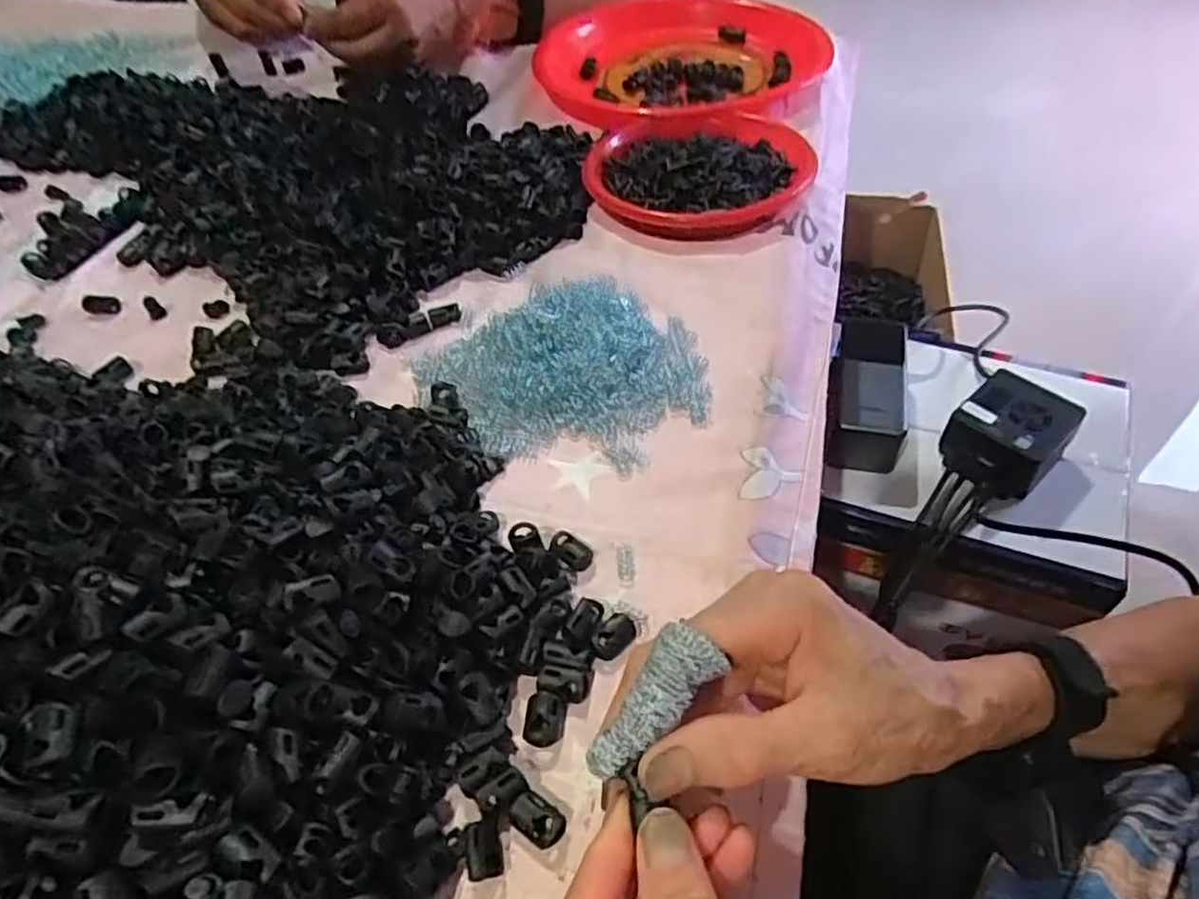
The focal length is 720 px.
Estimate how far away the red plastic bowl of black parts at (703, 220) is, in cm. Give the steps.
Edges: (586, 191), (818, 161)
Physical size: about 16.9 cm
Size in the image = sqrt((818 - 586)^2 + (191 - 161)^2) = 234 px
Distance from the camera = focal length * physical size / size in the image = 720 * 16.9 / 234 = 52.0 cm
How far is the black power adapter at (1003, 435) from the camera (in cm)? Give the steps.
Edges: (1060, 396), (986, 501)
Physical size: about 10.0 cm
Size in the image = sqrt((1060 - 986)^2 + (501 - 396)^2) = 128 px
Distance from the camera = focal length * physical size / size in the image = 720 * 10.0 / 128 = 56.2 cm
